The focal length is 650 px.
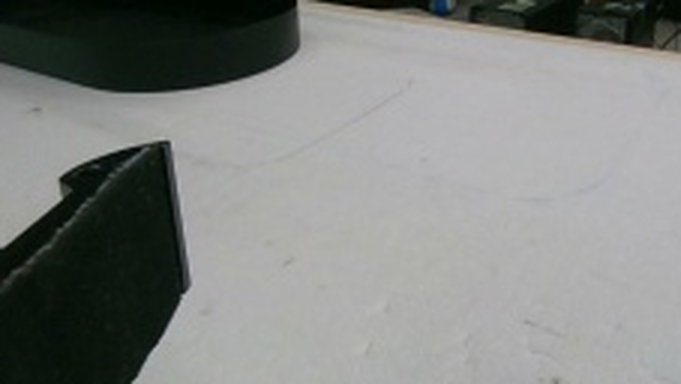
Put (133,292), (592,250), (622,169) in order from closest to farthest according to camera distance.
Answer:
(133,292) → (592,250) → (622,169)

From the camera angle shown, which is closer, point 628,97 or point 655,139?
point 655,139

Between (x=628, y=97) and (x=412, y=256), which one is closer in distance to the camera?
(x=412, y=256)

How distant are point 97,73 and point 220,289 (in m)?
0.23

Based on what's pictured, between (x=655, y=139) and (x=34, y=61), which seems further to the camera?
(x=34, y=61)

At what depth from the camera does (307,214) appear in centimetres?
25.8

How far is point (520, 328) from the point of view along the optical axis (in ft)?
0.62

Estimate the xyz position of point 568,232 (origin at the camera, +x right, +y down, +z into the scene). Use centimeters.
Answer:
(8.2, 1.5, 22.9)

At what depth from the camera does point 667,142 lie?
0.920 ft

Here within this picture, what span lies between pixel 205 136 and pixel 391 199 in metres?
0.12

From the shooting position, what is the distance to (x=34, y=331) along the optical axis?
0.208 ft

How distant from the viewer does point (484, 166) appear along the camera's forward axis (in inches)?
10.94

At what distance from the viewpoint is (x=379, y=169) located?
0.28 m

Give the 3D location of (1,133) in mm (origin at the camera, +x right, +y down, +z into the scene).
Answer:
(-171, -31, 353)

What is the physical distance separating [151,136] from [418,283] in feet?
0.59

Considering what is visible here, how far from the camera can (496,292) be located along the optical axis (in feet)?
0.68

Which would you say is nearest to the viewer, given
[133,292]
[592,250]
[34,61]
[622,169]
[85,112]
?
[133,292]

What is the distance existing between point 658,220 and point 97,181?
0.21 metres

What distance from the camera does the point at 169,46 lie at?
38.0 cm

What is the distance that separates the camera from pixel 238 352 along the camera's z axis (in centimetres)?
19.6

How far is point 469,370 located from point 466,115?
0.569 feet

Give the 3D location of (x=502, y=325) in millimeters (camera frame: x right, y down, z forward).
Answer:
(48, 39, 192)

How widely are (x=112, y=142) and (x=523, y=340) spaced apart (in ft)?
0.75
